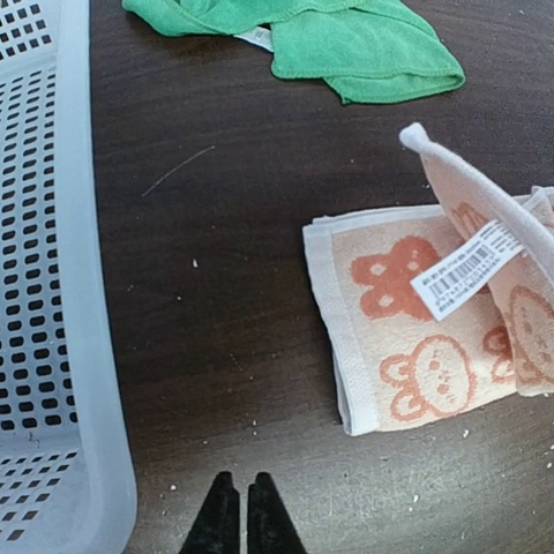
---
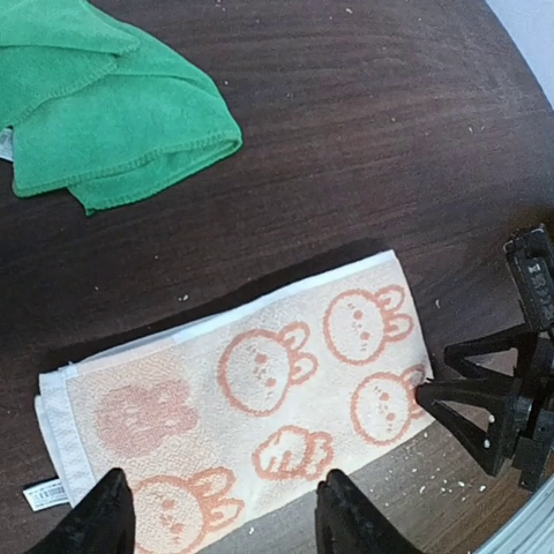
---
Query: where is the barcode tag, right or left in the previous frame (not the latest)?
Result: Right
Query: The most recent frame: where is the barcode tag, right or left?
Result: Left
